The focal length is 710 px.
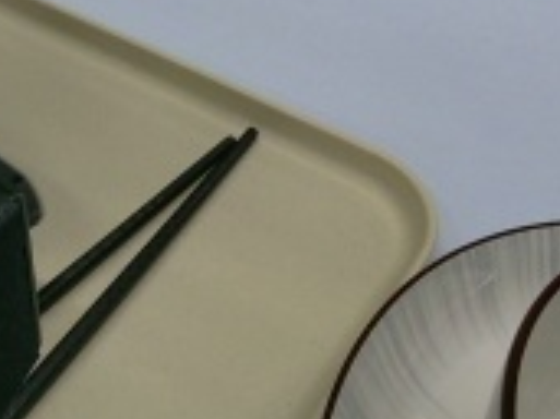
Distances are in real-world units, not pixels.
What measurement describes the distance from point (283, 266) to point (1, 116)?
12.0 centimetres

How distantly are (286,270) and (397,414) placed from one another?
0.060 m

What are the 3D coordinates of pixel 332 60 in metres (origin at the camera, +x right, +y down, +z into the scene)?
(0.022, -0.063, 0.298)

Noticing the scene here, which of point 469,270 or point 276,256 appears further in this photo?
point 276,256

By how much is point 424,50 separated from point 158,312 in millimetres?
175

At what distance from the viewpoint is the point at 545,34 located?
1.068 ft

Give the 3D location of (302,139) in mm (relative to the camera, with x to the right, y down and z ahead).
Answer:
(8, -25, 250)

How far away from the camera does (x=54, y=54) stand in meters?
0.285

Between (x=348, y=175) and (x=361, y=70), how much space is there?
7.0 centimetres

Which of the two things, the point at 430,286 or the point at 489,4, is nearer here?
the point at 430,286

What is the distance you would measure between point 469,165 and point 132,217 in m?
0.120

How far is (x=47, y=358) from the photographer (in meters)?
0.186

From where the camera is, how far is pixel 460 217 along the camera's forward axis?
23.6 centimetres

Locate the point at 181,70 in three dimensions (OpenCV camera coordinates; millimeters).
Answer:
(-37, -53, 269)

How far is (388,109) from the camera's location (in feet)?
0.909

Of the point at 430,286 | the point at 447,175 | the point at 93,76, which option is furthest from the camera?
the point at 93,76

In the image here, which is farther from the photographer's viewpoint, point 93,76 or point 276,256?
point 93,76

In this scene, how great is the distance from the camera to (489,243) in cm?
18.8

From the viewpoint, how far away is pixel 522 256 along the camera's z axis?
0.624 ft

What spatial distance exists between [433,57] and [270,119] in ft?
0.305

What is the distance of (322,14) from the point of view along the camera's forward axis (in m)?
0.325

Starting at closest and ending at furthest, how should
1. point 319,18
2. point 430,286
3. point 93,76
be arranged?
point 430,286
point 93,76
point 319,18

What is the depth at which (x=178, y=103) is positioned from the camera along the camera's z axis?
267 mm
